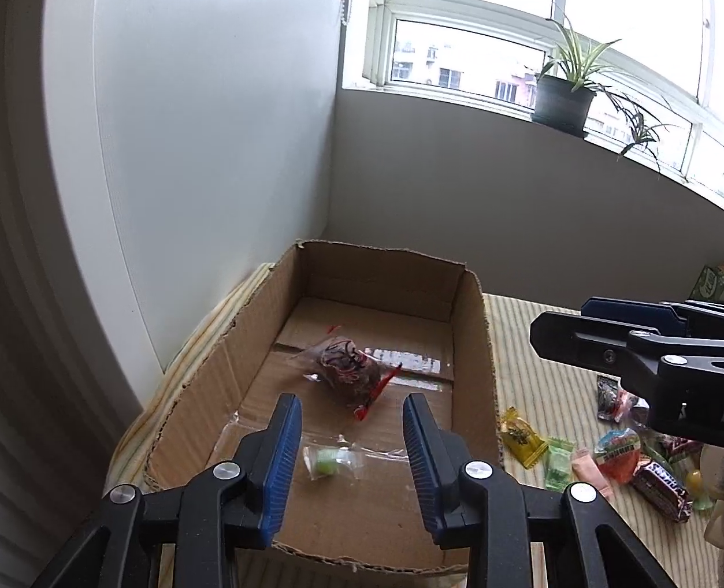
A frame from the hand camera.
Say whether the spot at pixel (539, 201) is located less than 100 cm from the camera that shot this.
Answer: Yep
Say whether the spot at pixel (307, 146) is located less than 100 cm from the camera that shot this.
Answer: Yep
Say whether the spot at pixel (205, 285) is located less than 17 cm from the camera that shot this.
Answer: Nope
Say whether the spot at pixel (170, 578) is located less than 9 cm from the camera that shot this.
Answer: Nope
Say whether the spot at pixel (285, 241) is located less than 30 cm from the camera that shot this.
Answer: Nope
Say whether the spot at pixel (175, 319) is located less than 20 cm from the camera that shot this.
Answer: Nope
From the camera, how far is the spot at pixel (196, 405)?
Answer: 17.9 cm
